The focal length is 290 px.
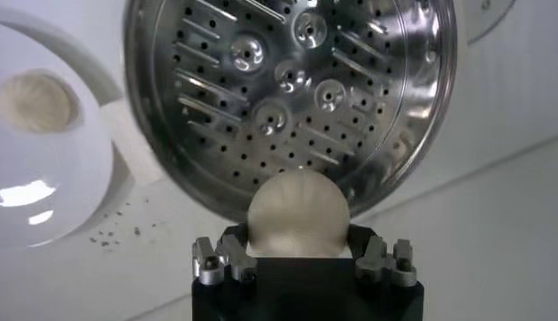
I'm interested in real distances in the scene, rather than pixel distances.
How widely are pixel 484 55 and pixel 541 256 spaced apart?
1.734 feet

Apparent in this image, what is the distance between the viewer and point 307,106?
1.091ft

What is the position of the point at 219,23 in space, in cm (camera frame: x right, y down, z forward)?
(-6.0, -13.8, 29.3)

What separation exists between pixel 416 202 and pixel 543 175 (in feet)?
1.012

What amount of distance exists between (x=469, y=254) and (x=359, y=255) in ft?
1.982

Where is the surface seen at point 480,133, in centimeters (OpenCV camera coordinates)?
(40.1, -5.4, 56.5)

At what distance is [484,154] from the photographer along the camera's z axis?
1.907 feet

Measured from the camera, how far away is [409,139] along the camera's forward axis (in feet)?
1.004

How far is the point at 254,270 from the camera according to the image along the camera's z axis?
0.486 ft

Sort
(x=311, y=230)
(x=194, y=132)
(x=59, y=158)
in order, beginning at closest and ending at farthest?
(x=311, y=230), (x=194, y=132), (x=59, y=158)

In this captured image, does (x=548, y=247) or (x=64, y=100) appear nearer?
(x=64, y=100)

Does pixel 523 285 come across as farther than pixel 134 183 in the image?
Yes

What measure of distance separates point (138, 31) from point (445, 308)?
2.672 ft

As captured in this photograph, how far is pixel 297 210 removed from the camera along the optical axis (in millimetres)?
226

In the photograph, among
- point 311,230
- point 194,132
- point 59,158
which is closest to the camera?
point 311,230

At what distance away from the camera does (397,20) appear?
0.318 meters

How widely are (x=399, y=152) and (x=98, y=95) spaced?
419 millimetres

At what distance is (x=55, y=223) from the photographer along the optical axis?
45.1 centimetres

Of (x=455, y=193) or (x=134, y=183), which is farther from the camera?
(x=455, y=193)

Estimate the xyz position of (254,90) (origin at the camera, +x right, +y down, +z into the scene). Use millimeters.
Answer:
(-26, -77, 317)

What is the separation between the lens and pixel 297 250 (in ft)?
0.725

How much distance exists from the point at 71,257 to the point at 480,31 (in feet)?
2.638

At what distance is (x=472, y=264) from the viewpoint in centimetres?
65.4
